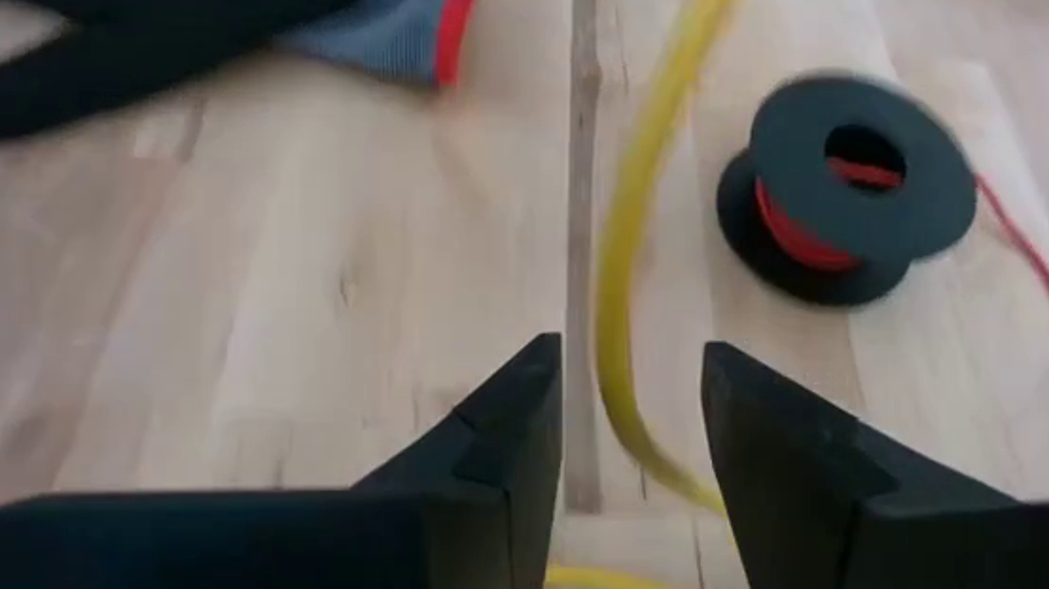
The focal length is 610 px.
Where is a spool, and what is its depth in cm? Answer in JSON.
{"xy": [847, 188], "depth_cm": 16.9}
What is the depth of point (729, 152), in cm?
21.2
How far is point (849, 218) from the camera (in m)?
0.165
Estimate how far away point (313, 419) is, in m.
0.153
